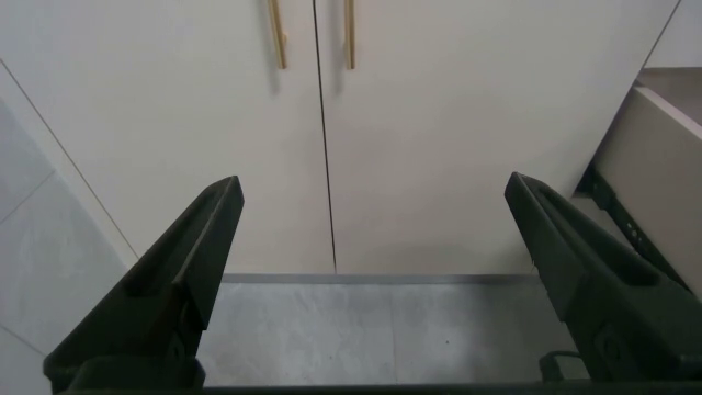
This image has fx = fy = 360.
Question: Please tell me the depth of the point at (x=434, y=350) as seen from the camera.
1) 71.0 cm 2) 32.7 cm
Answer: 1)

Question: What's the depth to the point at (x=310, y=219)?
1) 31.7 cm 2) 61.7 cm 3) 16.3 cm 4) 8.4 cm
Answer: 2)

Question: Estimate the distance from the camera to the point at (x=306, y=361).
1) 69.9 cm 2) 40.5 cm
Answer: 1)

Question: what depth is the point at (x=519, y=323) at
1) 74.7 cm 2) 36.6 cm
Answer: 1)

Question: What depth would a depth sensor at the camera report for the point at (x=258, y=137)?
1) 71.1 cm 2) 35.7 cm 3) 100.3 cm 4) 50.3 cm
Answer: 4)

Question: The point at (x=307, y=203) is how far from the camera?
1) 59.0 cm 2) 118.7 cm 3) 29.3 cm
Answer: 1)

